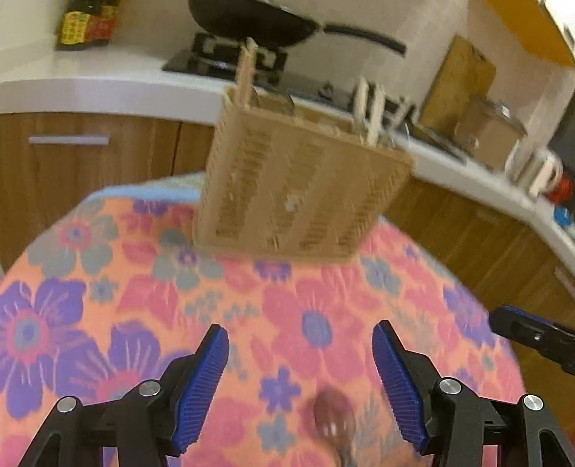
From the lens, the floral orange-pink tablecloth at [56, 322] is about 16.9 cm away.
The depth gap between the dark slotted spoon at [340, 438] and the farther beige slatted plastic utensil basket at [301, 195] is 8.3 cm.
Comparing pixel [127, 121] with pixel [362, 23], the nearer to the camera is pixel [127, 121].
distance from the floral orange-pink tablecloth at [56, 322] to the dark slotted spoon at [340, 438] is roughly 23.1 cm
In this photo, of pixel [112, 352] and pixel [490, 55], the one closer to the camera is pixel [112, 352].
Measured from the camera, the closer of pixel [92, 376] and pixel [111, 309] is pixel [92, 376].
The depth of pixel [92, 276] is 21.2 cm.
